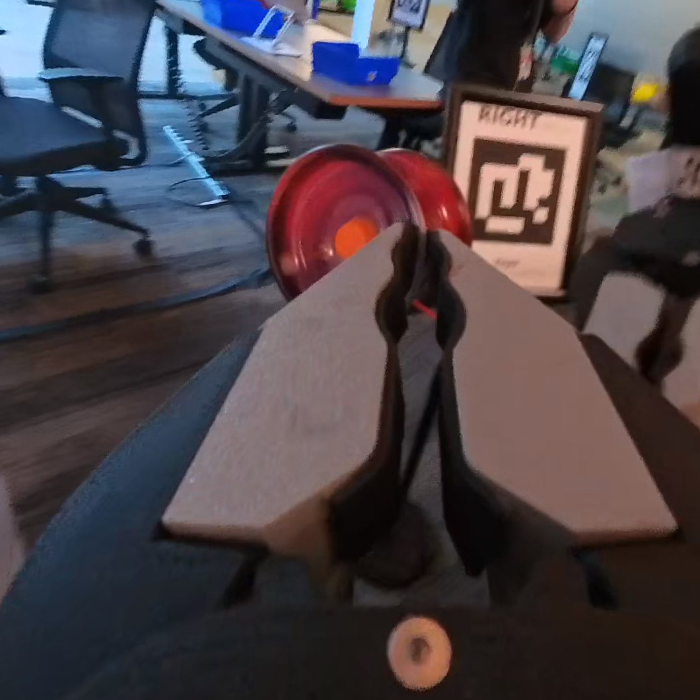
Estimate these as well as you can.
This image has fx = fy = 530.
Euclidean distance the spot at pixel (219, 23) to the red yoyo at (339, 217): 2.53 m
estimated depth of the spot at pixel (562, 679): 0.05 m
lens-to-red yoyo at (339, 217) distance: 0.15 m
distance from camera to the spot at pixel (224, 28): 2.18 m
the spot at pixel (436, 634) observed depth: 0.06 m
